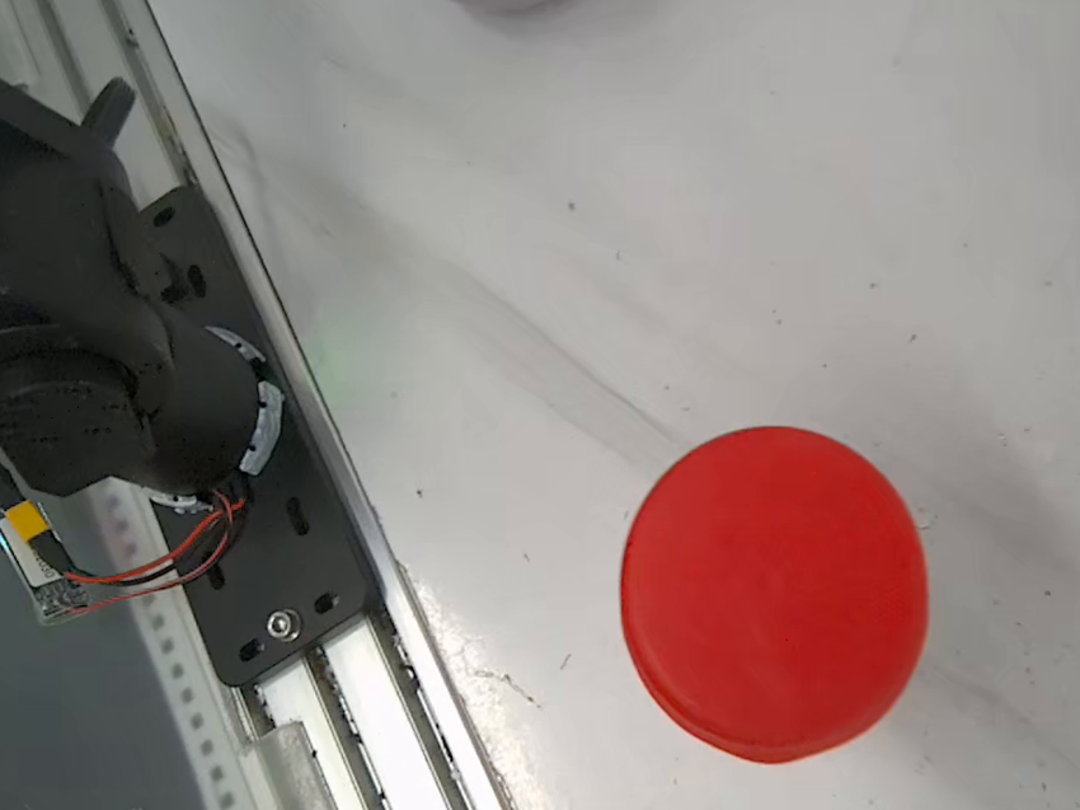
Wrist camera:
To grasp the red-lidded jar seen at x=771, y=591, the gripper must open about 6.4 centimetres.
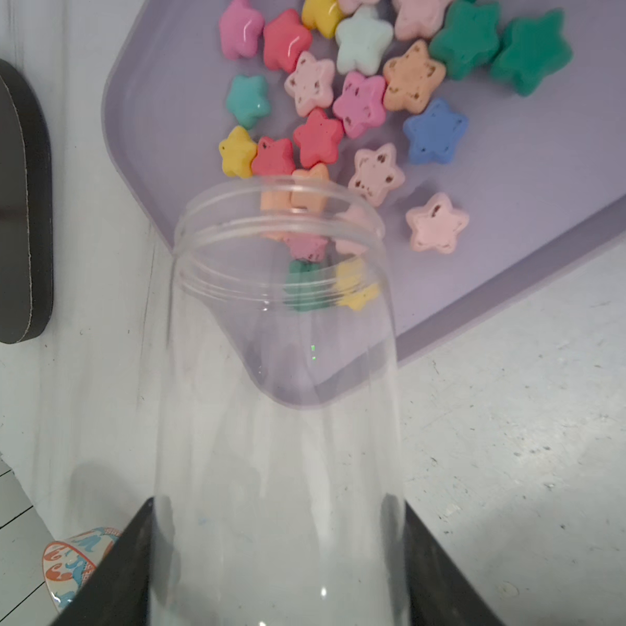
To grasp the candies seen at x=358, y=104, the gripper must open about 2.0 centimetres.
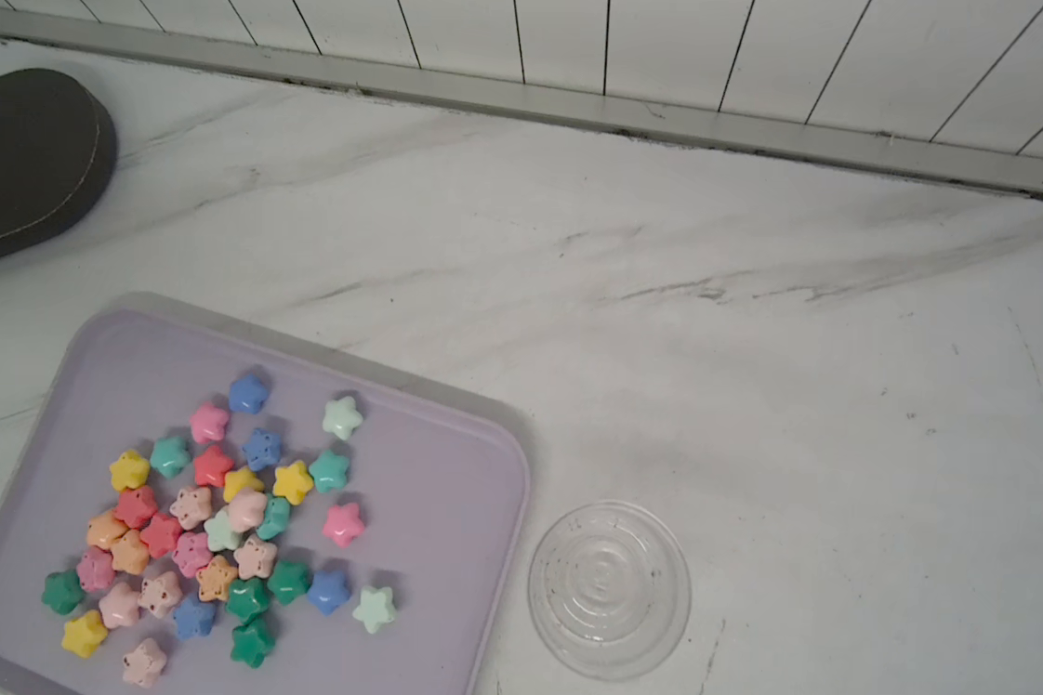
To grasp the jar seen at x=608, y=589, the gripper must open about 9.1 centimetres.
